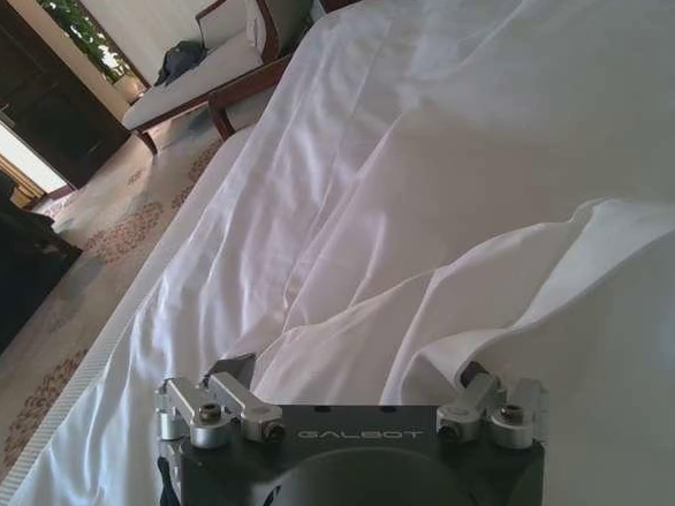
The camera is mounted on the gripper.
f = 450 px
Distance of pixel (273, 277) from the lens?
0.661m
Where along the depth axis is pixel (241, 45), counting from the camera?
3.102m
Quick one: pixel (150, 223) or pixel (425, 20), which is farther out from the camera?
Pixel (150, 223)
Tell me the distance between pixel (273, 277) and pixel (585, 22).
0.469m
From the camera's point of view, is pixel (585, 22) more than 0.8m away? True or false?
False
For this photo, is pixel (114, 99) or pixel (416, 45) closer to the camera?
Pixel (416, 45)
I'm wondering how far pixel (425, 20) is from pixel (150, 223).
2.280m
